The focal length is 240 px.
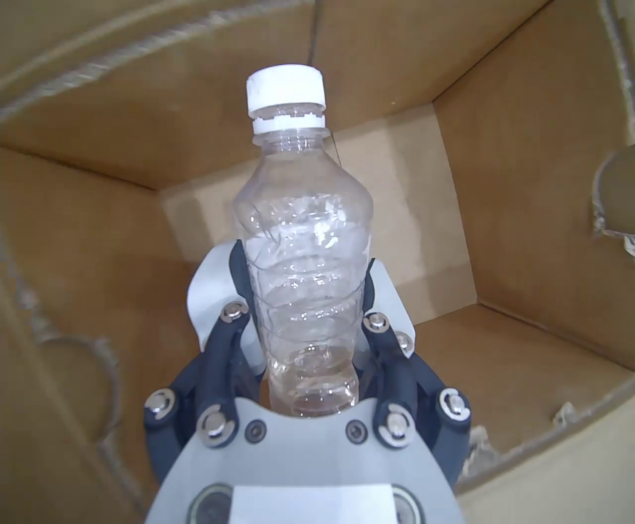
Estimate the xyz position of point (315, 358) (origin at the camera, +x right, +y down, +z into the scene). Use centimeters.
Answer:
(0.3, 4.5, 11.4)

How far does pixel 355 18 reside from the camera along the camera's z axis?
0.454ft

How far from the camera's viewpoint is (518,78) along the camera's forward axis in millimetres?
195

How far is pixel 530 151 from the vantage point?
0.208 m

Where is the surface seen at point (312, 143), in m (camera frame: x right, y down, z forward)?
(0.001, -0.055, 0.107)

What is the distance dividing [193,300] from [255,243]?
3.7cm

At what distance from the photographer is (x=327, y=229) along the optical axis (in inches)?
3.86

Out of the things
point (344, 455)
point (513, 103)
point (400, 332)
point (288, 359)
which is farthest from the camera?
point (513, 103)

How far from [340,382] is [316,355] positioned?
1.8 cm

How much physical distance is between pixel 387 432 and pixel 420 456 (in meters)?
0.012

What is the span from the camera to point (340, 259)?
103 millimetres

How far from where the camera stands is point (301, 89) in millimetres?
99

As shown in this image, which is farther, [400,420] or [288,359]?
[288,359]

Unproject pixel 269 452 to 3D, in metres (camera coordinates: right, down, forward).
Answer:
(-0.011, 0.050, 0.062)

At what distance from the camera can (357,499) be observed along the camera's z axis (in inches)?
2.20

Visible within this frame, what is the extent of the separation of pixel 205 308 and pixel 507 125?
31.3 cm

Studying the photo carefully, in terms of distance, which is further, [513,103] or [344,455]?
[513,103]

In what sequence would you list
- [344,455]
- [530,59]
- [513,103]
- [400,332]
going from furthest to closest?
[513,103] → [530,59] → [400,332] → [344,455]

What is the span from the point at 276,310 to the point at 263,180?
58 mm

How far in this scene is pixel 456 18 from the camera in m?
0.157

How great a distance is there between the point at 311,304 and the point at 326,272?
0.016 metres

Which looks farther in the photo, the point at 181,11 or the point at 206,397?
the point at 181,11

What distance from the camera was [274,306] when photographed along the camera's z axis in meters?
0.108
